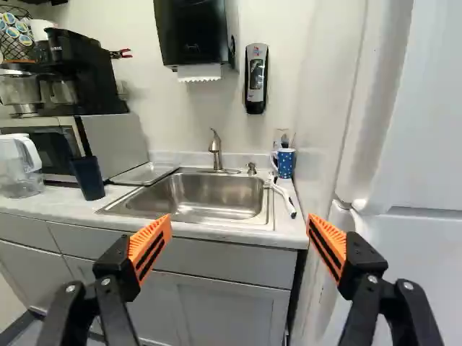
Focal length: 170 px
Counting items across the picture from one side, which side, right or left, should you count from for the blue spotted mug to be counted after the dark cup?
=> left
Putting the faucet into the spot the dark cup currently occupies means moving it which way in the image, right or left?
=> left
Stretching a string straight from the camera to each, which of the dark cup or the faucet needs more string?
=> the faucet
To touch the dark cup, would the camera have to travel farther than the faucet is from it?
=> no
